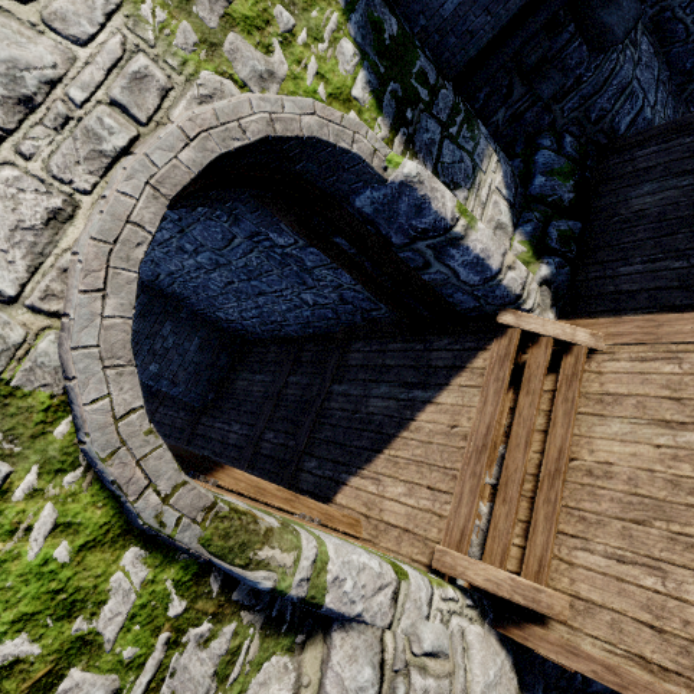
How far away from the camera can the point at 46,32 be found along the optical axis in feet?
7.93

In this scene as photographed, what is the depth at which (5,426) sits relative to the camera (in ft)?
7.71

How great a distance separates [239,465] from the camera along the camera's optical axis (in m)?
8.72

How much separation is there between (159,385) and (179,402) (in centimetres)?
208

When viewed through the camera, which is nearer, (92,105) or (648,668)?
(92,105)

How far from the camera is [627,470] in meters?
4.09

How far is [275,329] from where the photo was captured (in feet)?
31.8

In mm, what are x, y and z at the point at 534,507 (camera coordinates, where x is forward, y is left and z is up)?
(4399, -1767, -1485)

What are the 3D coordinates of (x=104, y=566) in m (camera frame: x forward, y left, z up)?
(2.63, 1.29, -1.16)

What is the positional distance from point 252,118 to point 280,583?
3.03 metres

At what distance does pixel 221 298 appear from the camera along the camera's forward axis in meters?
9.21

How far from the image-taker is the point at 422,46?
4575 millimetres

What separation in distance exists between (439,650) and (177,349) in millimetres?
8492

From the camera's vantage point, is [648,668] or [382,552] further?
[382,552]

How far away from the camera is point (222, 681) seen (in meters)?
3.05

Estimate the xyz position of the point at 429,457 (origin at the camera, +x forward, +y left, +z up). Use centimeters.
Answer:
(504, -90, -116)

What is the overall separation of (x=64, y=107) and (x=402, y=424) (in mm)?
4387

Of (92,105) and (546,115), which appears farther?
(546,115)

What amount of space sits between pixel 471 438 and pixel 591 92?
15.9 feet

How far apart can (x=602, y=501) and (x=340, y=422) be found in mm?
3281

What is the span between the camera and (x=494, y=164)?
5.13 metres

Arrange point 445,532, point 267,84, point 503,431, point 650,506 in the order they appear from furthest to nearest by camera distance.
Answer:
point 503,431 > point 445,532 > point 650,506 > point 267,84

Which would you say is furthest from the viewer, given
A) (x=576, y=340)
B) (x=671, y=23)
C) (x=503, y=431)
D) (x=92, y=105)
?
(x=671, y=23)
